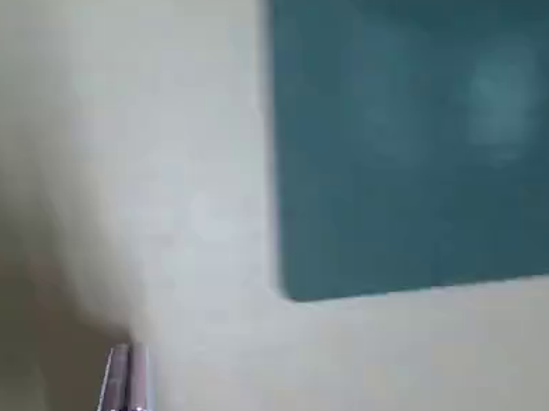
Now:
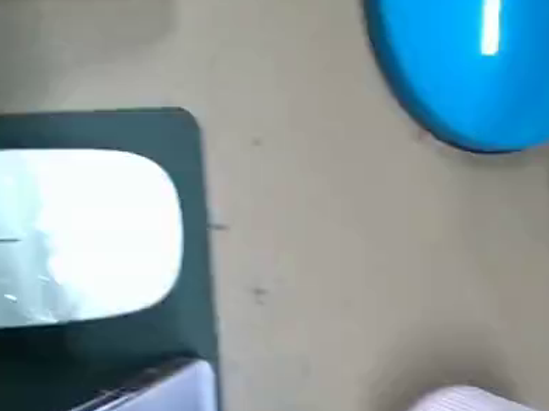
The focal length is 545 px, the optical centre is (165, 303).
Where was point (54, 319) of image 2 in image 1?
out of view
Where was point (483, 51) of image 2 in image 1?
out of view
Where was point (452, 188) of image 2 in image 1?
out of view
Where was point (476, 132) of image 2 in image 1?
out of view
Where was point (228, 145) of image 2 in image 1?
out of view
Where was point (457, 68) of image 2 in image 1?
out of view
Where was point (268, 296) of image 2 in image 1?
out of view
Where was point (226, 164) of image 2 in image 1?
out of view
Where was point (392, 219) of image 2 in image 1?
out of view
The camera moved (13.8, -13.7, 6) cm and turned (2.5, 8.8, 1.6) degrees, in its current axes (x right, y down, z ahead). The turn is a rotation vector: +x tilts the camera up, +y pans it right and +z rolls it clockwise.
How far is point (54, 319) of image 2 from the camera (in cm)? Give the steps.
Same point in image 1: out of view, so can't triangulate
Depth by eye ~ 18.1 cm
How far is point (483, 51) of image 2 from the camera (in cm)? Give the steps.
Same point in image 1: out of view, so can't triangulate
Depth by eye ~ 23.1 cm
